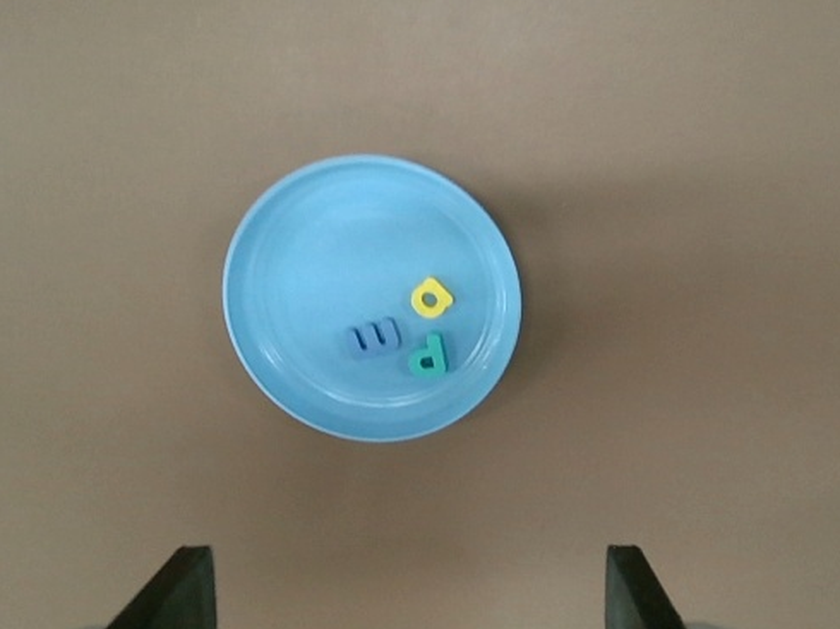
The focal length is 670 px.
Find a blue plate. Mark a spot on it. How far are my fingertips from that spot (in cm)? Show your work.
Where the fingertips would meet: pixel (412, 560), depth ≈ 16.4 cm
Blue plate: pixel (333, 251), depth ≈ 44.8 cm
Forward = object depth − fingertip depth = 44.8 − 16.4 = 28.4 cm
Right of the fingertips ≈ -7.1 cm
Down from the fingertips ≈ -10.1 cm
Straight-line distance = √(forward² + right² + down²) = √(28.4² + (-7.1)² + (-10.1)²) = 31.0 cm
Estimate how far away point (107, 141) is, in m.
0.436
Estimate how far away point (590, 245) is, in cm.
45.2
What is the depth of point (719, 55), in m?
0.415
